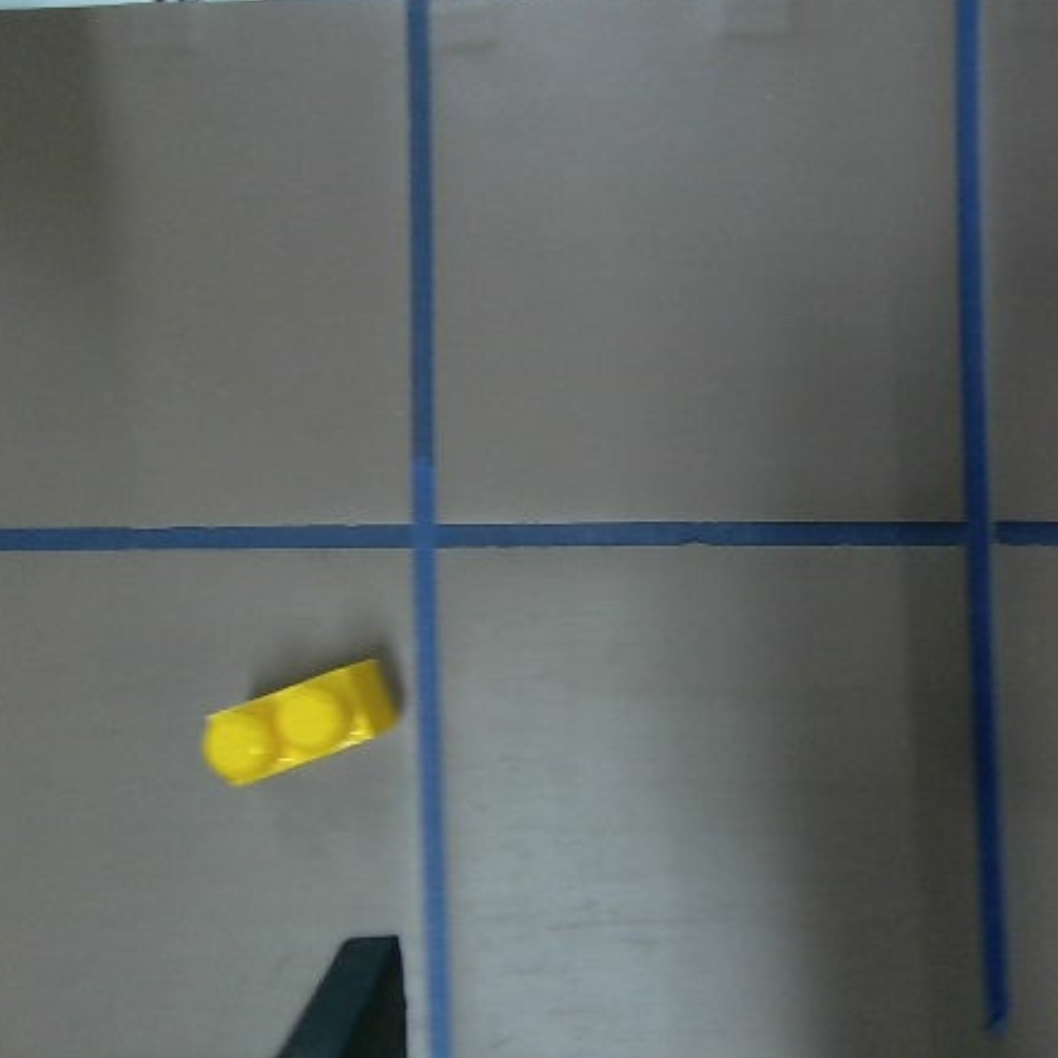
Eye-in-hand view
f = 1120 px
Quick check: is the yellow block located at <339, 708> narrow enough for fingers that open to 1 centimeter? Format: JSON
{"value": false}
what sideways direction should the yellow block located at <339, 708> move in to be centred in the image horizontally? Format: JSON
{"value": "right"}
